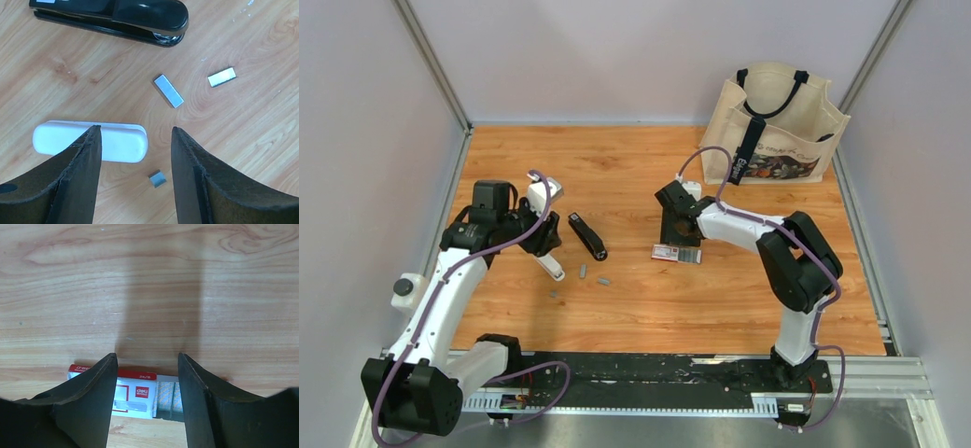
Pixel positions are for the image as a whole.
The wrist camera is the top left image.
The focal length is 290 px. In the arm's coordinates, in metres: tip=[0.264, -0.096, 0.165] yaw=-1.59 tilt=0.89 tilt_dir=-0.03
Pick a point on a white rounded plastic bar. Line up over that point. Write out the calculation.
White rounded plastic bar: at (116, 143)
Going straight down, the gripper lands at: (132, 114)
Error right in the image ≈ -0.014 m
Error up in the image ≈ -0.023 m
Image right, in the arm's axes = (cos(yaw), sin(yaw)) = (cos(-1.59), sin(-1.59)) = (-0.019, -1.000)
Image up, in the arm's axes = (-sin(yaw), cos(yaw)) = (1.000, -0.019)
Move = error right × image right + error up × image up = -0.014 × (-0.019, -1.000) + (-0.023) × (1.000, -0.019) = (-0.023, 0.014) m
Target = tip + move = (0.264, -0.096) + (-0.023, 0.014) = (0.241, -0.082) m
Length of the move = √((-0.023)² + 0.014²) = 0.027 m
Lined up before the move (within 0.02 m)? 0.027 ≥ 0.02, so no
